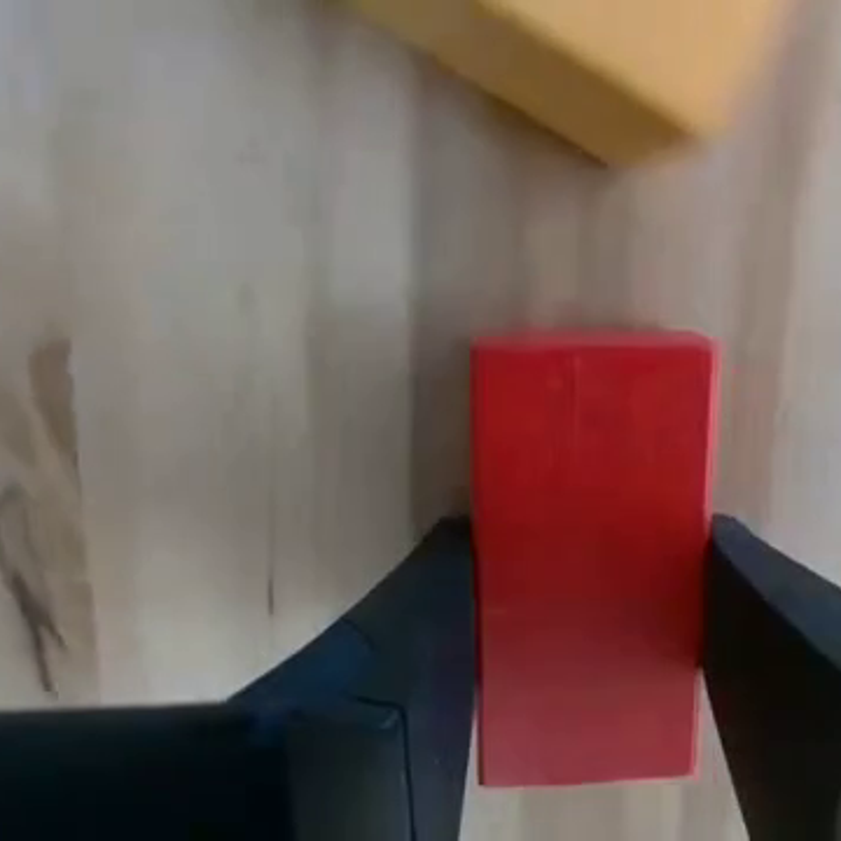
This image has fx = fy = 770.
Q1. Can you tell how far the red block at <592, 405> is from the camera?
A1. 3.5 inches from the camera.

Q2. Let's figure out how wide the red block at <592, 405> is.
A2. About 1.1 inches across.

